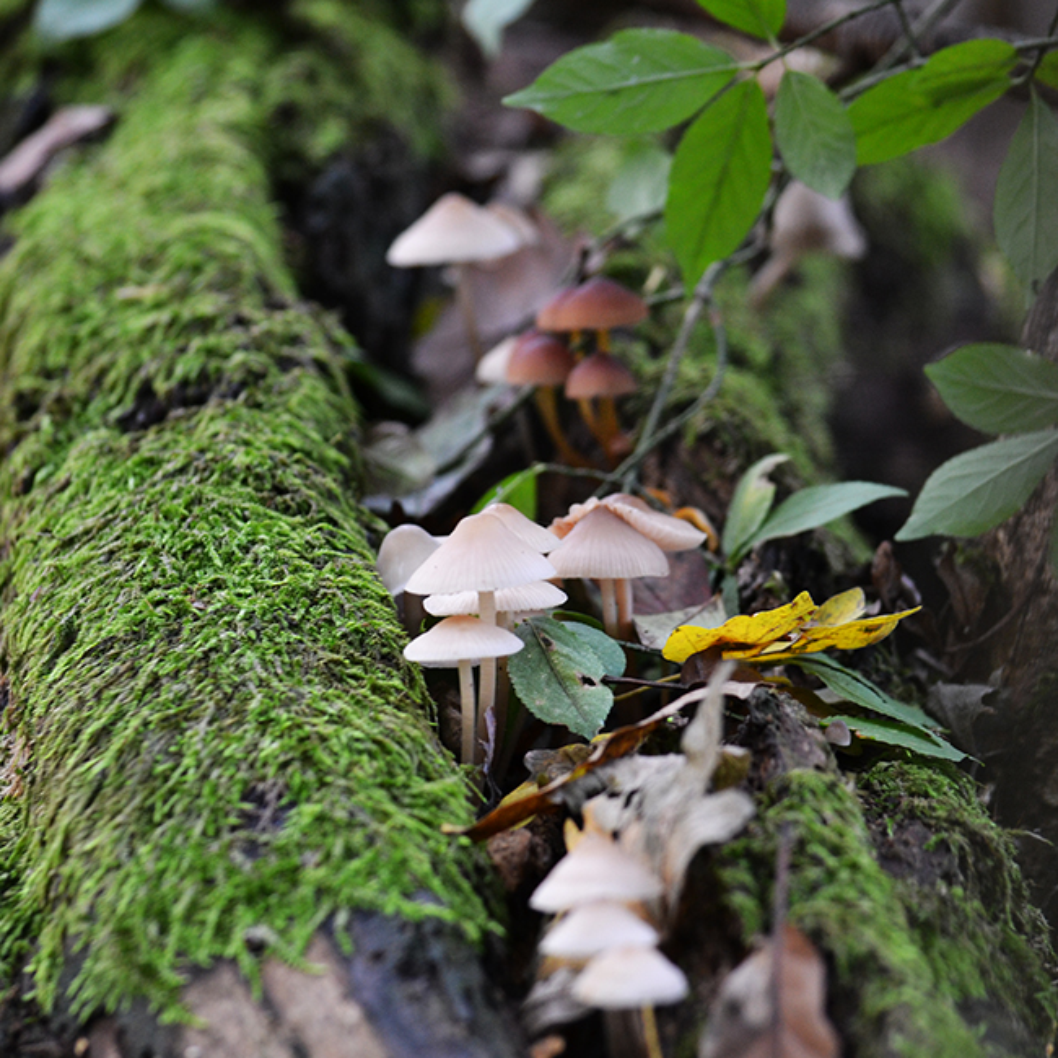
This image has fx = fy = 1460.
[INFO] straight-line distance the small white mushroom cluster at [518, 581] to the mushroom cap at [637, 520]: 5.2 cm
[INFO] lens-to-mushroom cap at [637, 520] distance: 34.3 cm
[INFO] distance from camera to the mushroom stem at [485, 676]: 32.6 cm
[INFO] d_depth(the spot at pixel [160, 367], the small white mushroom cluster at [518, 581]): 10.3 cm
